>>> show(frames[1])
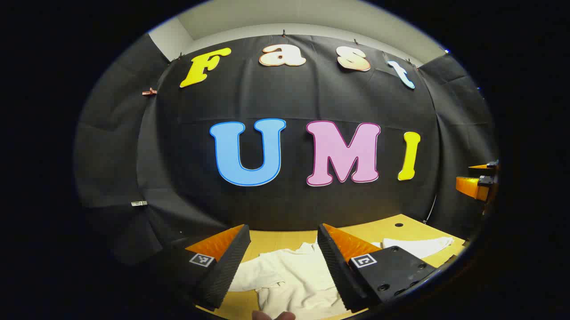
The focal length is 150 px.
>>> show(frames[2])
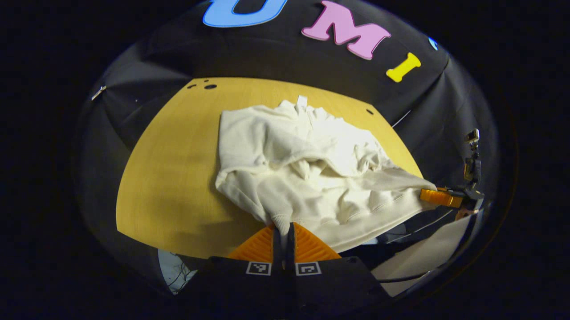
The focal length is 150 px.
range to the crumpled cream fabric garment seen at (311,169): 0.281 metres.
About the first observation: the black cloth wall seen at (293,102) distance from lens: 0.564 metres.
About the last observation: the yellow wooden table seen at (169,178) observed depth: 0.234 metres.
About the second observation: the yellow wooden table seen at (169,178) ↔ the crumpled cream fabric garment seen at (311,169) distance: 0.308 metres.
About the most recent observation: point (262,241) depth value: 0.101 metres.
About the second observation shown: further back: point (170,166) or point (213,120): Point (213,120).
